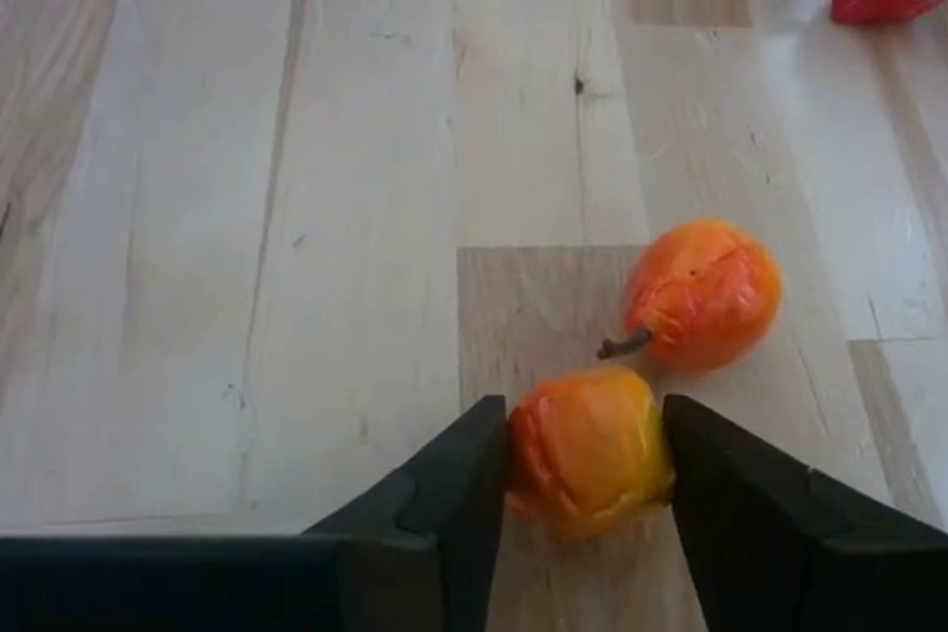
Tell me if the small orange fruit located at (590,464) would slide into a 0.01 m opening without touching the sides.
a) Yes
b) No
=> b
How far away does the short stem located at (629,343) sit from the point where this was shot?
a) 0.063 m
b) 0.105 m
c) 0.023 m
d) 0.038 m
=> b
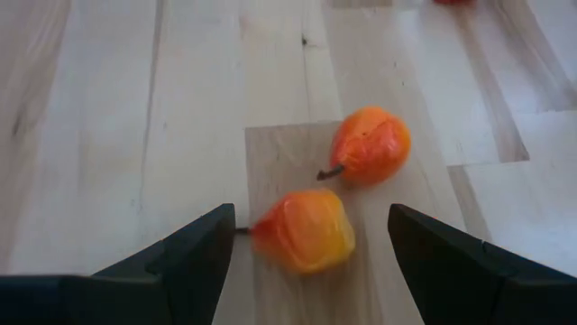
How far away does the small orange fruit located at (371,140) sit from the point where this was shot?
a) 0.106 m
b) 0.074 m
c) 0.036 m
d) 0.052 m
=> a
